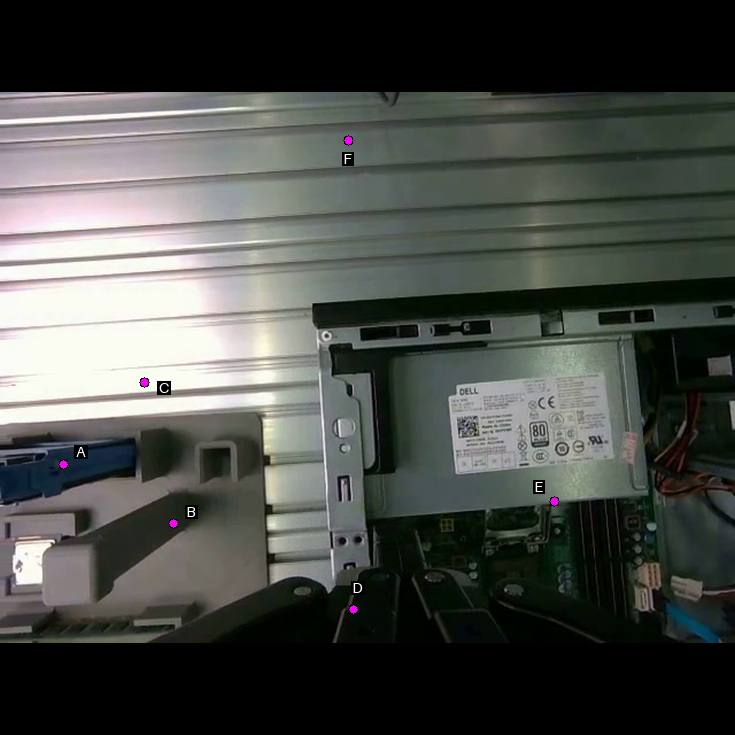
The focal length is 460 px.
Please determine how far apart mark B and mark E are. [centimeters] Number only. 27.0
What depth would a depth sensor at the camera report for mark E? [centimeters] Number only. 21.6
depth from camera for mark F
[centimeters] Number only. 38.5
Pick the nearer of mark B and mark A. mark A
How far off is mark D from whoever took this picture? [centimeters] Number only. 9.1
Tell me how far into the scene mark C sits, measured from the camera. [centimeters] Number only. 37.2
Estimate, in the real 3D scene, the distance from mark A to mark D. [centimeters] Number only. 22.6
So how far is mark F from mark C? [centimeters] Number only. 26.6
